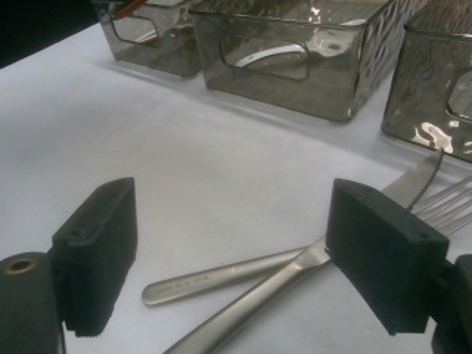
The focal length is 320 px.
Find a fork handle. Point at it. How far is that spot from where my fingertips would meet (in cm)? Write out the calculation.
Where the fingertips would meet: pixel (228, 195), depth ≈ 11.2 cm
Fork handle: pixel (191, 283), depth ≈ 17.6 cm
Forward = object depth − fingertip depth = 17.6 − 11.2 = 6.4 cm
Right of the fingertips ≈ -1.5 cm
Down from the fingertips ≈ 5.2 cm
Distance = √(forward² + right² + down²) = √(6.4² + (-1.5)² + 5.2²) = 8.4 cm
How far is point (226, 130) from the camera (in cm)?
27.6
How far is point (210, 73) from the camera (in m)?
0.312
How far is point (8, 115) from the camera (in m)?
0.371
